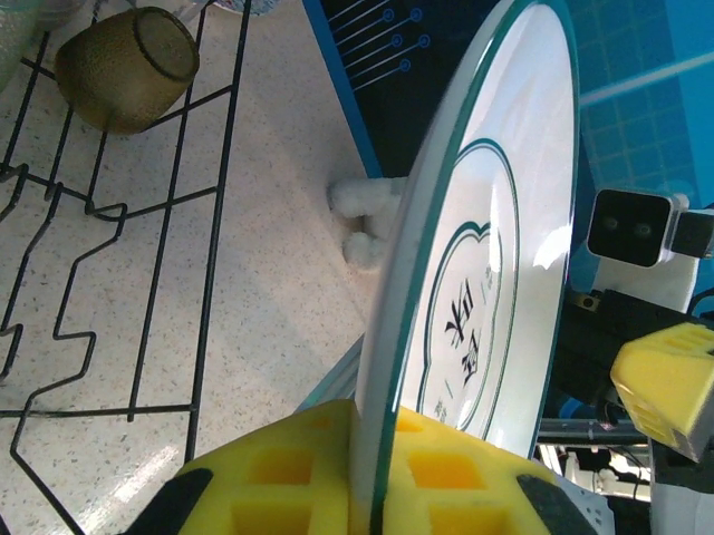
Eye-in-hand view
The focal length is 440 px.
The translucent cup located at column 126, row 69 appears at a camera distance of 11.0 in.
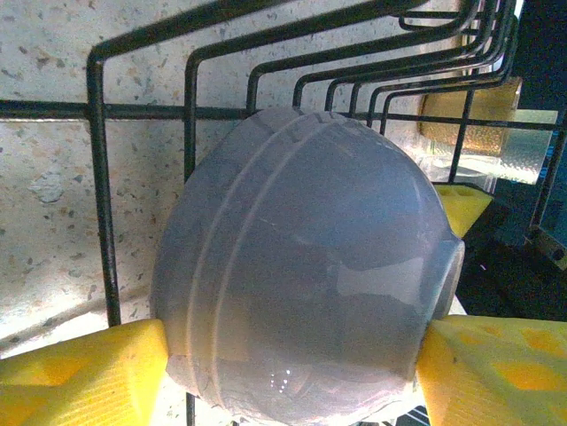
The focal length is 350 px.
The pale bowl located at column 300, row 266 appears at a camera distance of 3.1 in.
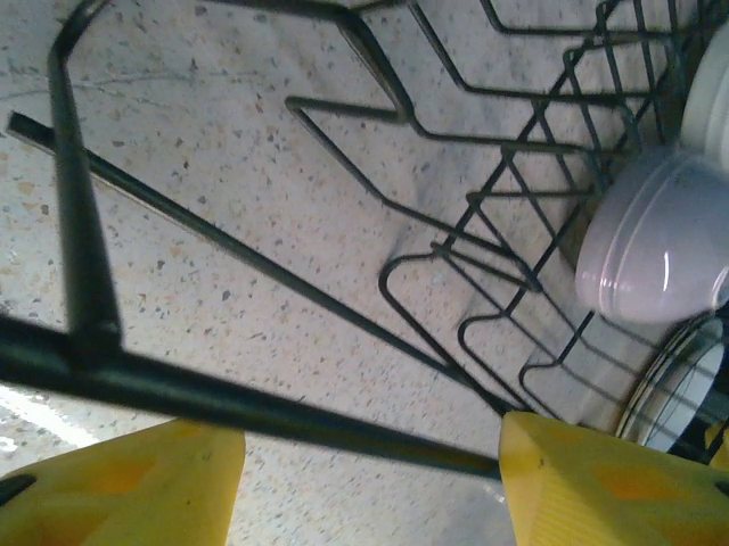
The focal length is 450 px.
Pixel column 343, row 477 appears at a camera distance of 10.3 in.
